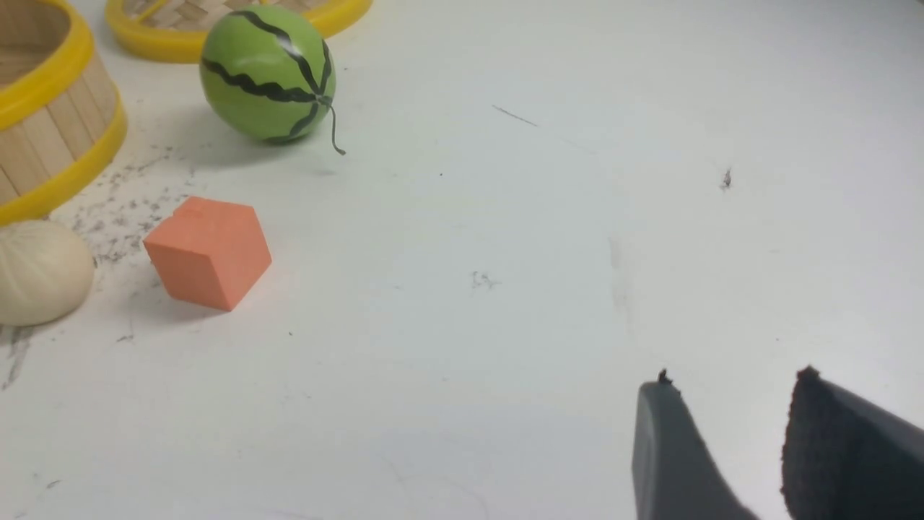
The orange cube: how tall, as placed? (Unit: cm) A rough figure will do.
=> 3 cm.
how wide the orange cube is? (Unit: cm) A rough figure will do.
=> 6 cm.
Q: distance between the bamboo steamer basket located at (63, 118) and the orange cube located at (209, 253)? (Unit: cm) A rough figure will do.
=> 16 cm.
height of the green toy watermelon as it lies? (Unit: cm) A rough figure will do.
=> 7 cm.
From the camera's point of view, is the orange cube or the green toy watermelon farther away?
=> The green toy watermelon.
